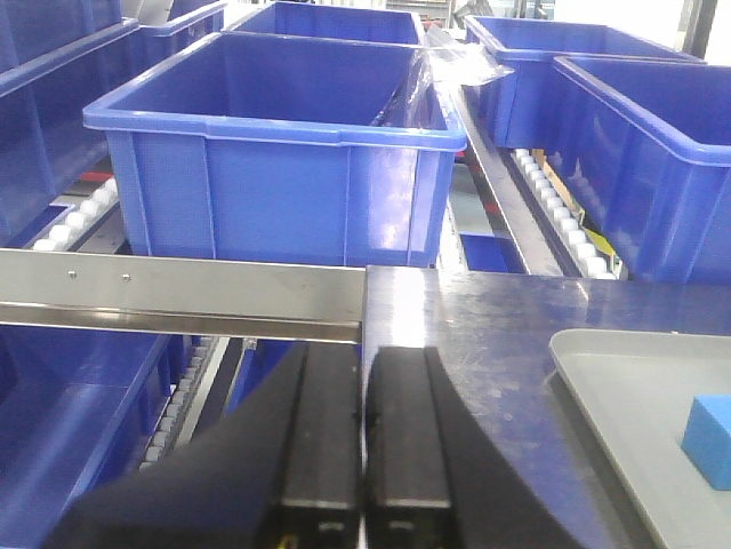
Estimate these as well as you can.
the blue block at pixel [711, 440] distance to camera: 0.295 m.
distance camera to point [177, 121]: 0.501 m.
range to point [712, 341]: 0.414 m.
less depth (point [192, 261] vs point [45, 517]): Point [192, 261].
estimated depth of point [39, 378]: 1.156 m.
point [185, 307] camera range: 0.601 m.
sensor-to-point [556, 216] distance: 0.769 m.
